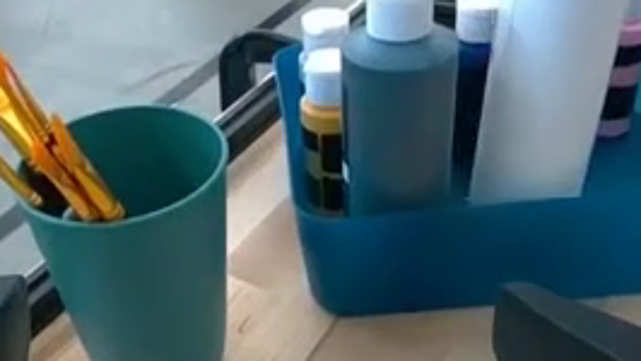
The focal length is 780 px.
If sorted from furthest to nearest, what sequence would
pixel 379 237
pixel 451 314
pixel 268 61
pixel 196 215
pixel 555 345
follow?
pixel 268 61, pixel 451 314, pixel 379 237, pixel 196 215, pixel 555 345

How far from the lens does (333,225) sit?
0.357m

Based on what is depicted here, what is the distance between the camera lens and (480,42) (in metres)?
0.465

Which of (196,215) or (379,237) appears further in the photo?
(379,237)

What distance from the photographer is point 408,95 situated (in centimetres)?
33.2

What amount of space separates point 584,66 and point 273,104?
25.0 centimetres

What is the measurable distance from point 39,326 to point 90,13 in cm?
266.8

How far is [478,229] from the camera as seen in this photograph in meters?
0.368

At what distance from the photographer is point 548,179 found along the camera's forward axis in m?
0.374

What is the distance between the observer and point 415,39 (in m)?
0.330

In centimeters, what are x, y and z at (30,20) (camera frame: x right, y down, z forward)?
(-109.9, -60.8, 282.4)

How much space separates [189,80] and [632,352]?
2.350 meters

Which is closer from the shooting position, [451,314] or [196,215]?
[196,215]

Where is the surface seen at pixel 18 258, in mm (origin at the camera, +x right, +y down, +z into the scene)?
(-703, 184, 1733)

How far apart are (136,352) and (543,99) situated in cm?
20.1

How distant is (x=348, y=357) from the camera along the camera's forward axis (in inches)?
14.85

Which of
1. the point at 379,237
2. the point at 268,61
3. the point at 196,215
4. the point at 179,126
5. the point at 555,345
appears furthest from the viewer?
the point at 268,61

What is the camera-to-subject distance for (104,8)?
2.871 meters

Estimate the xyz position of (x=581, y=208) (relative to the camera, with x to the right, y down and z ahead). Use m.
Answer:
(0.113, 0.012, 0.367)

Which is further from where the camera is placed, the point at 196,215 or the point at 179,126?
the point at 179,126

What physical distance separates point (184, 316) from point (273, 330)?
8.5cm

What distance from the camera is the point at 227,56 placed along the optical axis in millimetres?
596

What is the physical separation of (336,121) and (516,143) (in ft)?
0.315
